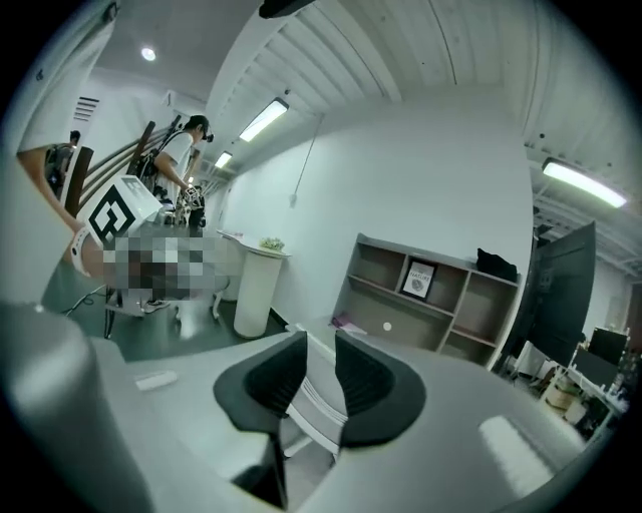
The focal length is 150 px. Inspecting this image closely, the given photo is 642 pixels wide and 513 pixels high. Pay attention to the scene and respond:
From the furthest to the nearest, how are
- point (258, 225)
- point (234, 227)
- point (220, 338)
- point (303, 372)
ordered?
point (234, 227) → point (258, 225) → point (220, 338) → point (303, 372)

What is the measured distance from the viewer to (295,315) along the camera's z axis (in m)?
1.342

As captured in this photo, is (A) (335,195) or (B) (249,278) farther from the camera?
(A) (335,195)

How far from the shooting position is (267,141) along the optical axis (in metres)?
2.499

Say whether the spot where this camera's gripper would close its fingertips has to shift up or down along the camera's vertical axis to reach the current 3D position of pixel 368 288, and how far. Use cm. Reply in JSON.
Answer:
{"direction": "down", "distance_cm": 15.2}

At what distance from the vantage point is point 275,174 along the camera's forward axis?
2049 millimetres

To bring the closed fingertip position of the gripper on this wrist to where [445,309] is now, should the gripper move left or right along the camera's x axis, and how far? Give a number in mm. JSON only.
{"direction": "right", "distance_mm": 658}

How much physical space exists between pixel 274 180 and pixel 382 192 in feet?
5.480

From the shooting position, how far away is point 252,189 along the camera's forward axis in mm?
2555

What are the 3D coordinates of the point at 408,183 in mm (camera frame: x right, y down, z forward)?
(578, -475, 853)

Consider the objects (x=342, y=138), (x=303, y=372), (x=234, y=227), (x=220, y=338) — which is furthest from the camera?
(x=234, y=227)

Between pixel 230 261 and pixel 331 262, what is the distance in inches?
43.36

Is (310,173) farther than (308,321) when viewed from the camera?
Yes

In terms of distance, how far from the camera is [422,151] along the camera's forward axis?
0.798 m

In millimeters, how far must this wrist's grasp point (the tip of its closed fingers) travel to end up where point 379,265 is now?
892

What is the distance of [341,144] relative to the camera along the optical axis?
1.290m

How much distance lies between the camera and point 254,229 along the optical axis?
2.170 metres

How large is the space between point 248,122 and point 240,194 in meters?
1.503

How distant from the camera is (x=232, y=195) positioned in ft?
11.449

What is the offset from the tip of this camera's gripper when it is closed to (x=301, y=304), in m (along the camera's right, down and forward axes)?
(-0.162, 0.374, 1.208)

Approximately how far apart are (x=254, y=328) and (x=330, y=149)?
1839mm

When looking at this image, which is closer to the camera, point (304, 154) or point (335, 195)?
point (335, 195)

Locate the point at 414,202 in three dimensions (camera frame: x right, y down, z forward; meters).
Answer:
(0.585, -0.332, 0.822)

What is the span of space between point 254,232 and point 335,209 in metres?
1.444

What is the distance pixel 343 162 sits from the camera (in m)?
1.241

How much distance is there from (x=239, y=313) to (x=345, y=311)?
85.5 cm

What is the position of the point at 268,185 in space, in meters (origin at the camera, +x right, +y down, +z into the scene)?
(-0.794, -1.082, 2.130)
